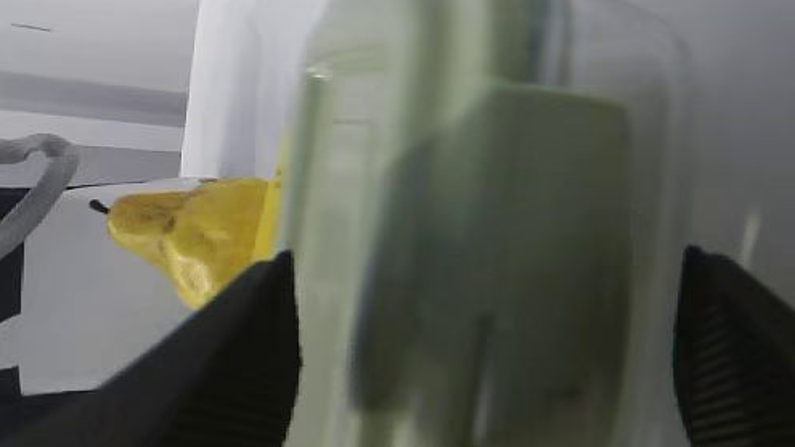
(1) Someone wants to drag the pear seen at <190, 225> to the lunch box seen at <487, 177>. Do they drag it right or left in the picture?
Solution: right
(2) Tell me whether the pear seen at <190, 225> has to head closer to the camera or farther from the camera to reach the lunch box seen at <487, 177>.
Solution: closer
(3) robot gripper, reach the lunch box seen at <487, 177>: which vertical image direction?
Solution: up
